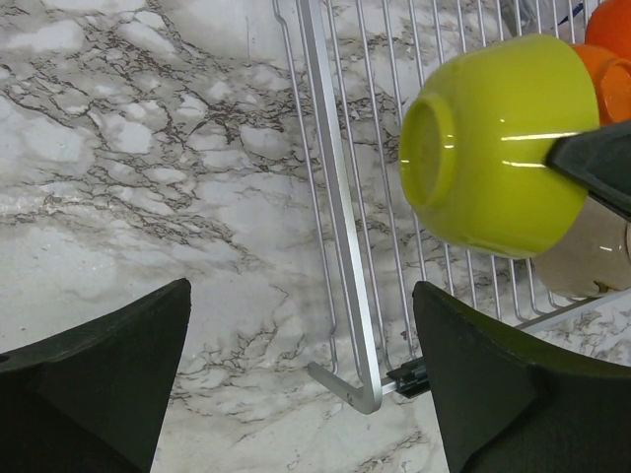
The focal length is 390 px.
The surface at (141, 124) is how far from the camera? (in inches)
Roughly 10.1 inches.
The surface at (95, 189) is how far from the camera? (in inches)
Roughly 9.7 inches.
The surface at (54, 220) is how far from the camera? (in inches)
Roughly 9.3 inches.
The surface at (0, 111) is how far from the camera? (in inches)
Roughly 8.9 inches.
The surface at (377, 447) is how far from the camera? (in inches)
Roughly 13.2 inches.
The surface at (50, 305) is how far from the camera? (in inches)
Roughly 9.3 inches.
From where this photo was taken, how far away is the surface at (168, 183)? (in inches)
Roughly 10.4 inches.
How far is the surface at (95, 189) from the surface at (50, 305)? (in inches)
Roughly 3.0 inches.
